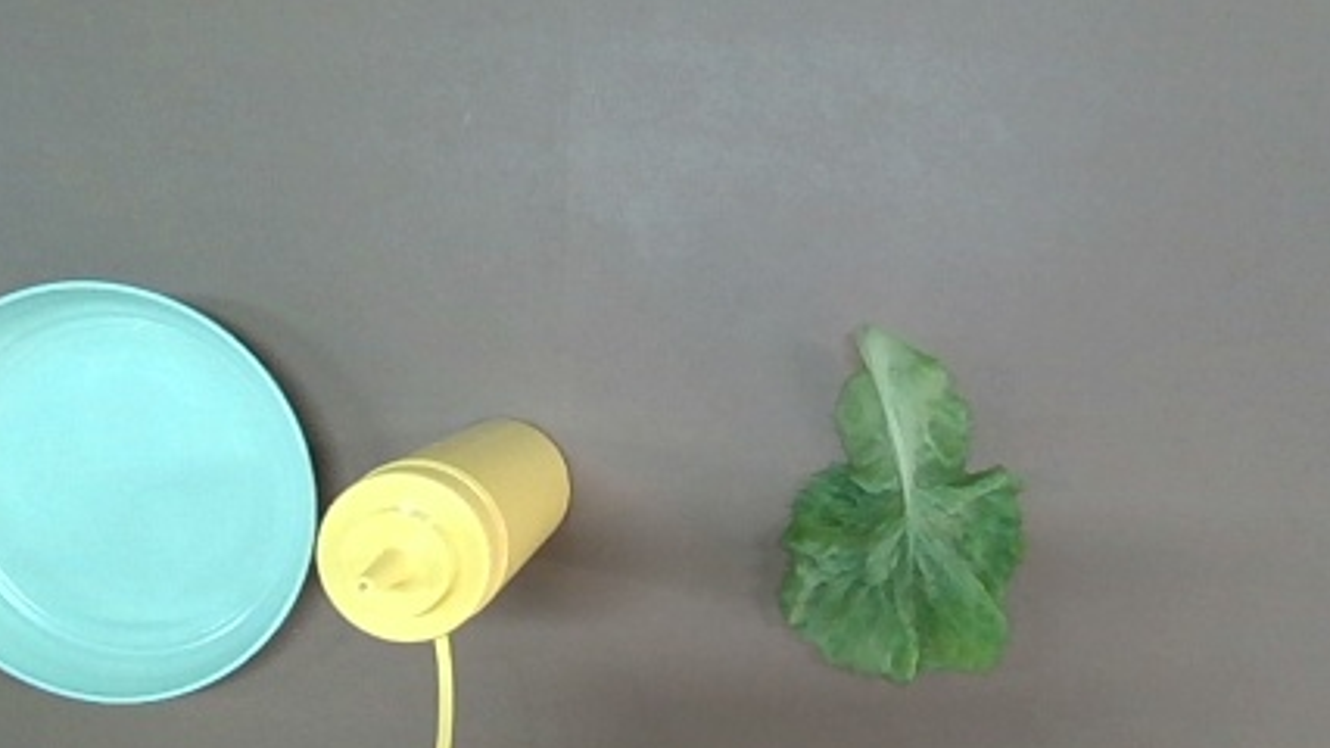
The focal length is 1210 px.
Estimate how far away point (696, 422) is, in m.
0.578
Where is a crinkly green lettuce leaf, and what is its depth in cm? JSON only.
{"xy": [904, 522], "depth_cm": 56.6}
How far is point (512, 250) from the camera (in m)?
0.563
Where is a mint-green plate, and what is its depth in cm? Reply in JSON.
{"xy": [101, 490], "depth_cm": 57.2}
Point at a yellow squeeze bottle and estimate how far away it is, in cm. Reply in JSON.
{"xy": [443, 528], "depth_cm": 41.6}
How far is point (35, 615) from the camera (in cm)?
57.9
